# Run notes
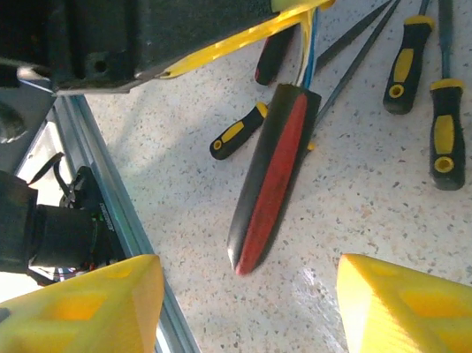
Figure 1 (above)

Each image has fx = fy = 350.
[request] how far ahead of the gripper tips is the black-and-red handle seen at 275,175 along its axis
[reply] 2.6 cm forward.
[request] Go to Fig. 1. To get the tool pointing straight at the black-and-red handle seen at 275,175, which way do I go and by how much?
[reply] Needs 0.8 cm right and 1.5 cm up to point at the black-and-red handle seen at 275,175.
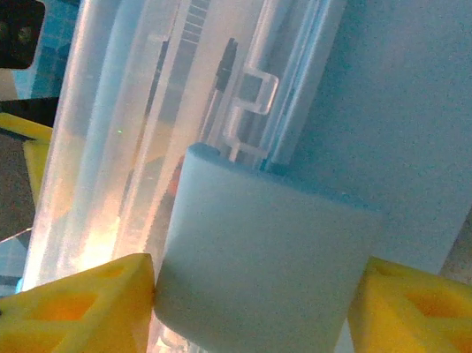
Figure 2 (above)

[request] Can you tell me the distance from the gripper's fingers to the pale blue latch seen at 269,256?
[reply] 1.9 cm in a straight line.
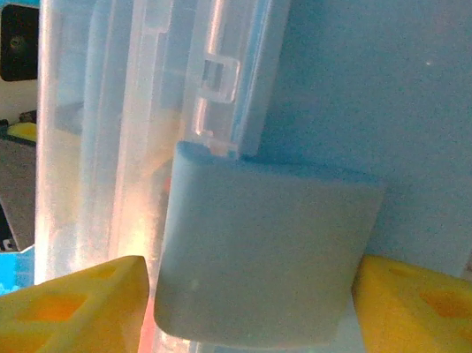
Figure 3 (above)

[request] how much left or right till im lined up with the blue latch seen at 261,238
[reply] About 0.2 cm right.
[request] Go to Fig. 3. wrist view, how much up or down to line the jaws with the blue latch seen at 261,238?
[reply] About 2.0 cm up.
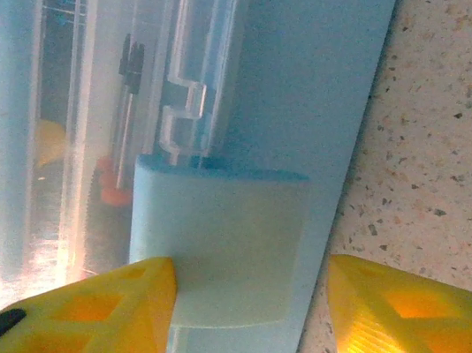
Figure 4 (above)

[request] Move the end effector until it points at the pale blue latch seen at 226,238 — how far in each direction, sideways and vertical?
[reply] 0.6 cm left and 0.9 cm up to line up with the pale blue latch seen at 226,238.
